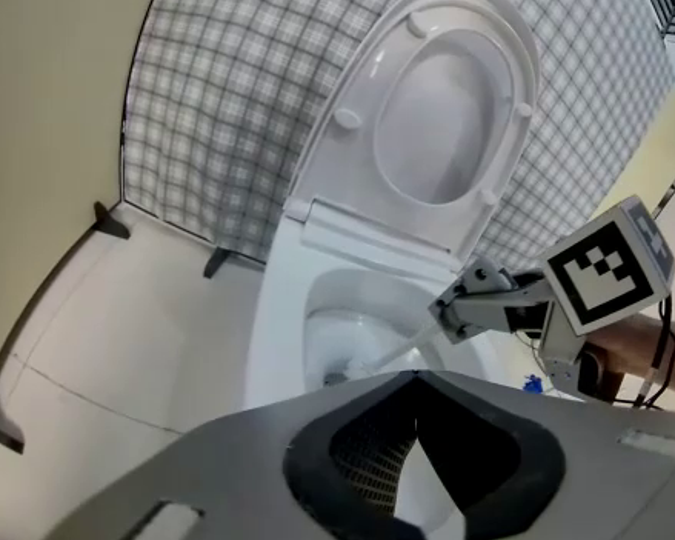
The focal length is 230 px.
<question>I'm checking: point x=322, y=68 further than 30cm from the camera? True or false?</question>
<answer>true</answer>
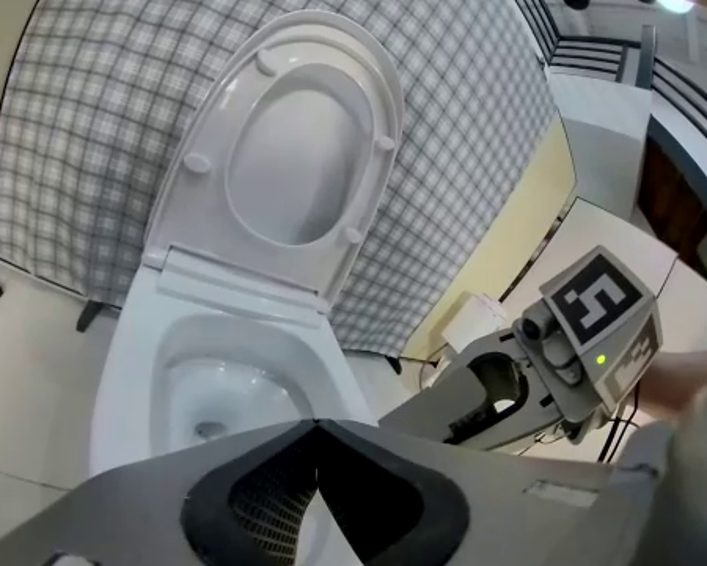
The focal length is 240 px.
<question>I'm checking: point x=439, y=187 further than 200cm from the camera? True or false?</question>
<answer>false</answer>
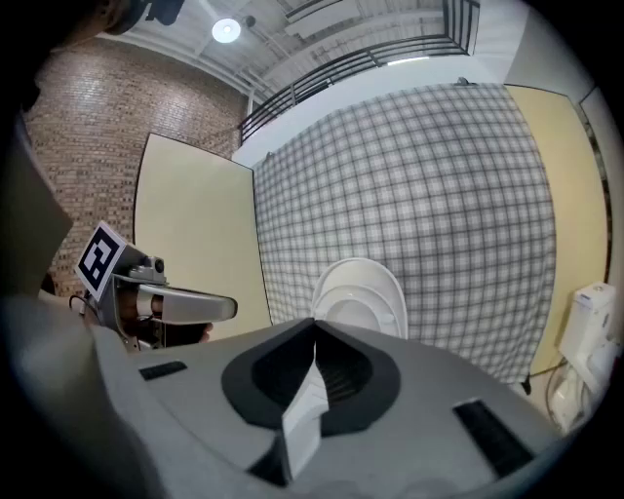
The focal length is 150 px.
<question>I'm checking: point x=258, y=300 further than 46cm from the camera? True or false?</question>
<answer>true</answer>
